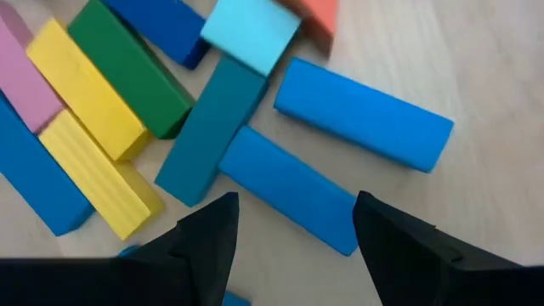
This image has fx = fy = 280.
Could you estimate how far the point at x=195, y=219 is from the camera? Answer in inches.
3.0 inches
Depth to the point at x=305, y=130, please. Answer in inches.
5.5 inches
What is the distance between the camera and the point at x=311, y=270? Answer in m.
0.143 metres
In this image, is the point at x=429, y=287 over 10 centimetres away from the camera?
no
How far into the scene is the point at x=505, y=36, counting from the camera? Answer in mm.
123 millimetres
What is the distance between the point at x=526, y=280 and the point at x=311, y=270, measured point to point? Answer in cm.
11.1 centimetres
